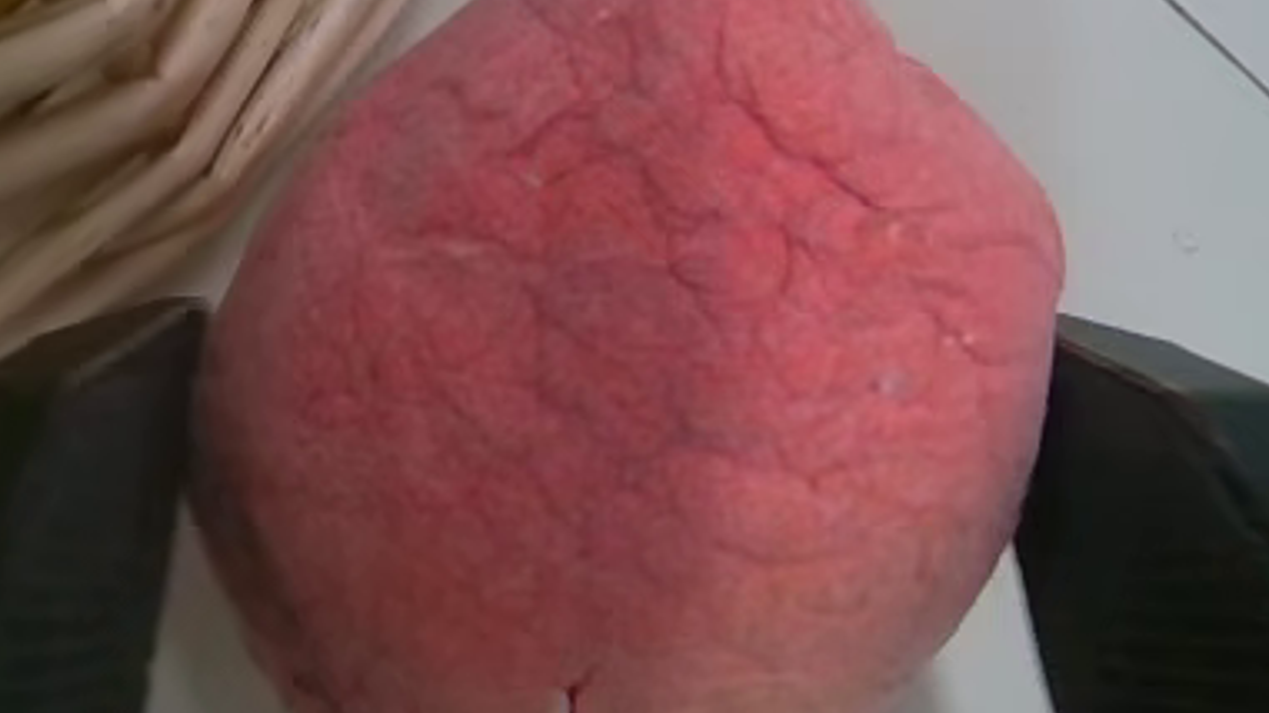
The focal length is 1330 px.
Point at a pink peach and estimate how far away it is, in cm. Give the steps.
Location: (634, 378)
Edges: (341, 121), (901, 682)
Apparent size = sqrt((901 - 341)^2 + (682 - 121)^2) = 793 px
Physical size ≈ 4.8 cm
Distance from the camera = focal length * physical size / apparent size = 1330 * 4.8 / 793 = 8.1 cm
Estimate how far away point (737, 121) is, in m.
0.08
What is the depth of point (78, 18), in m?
0.08
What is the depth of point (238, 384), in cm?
8.4
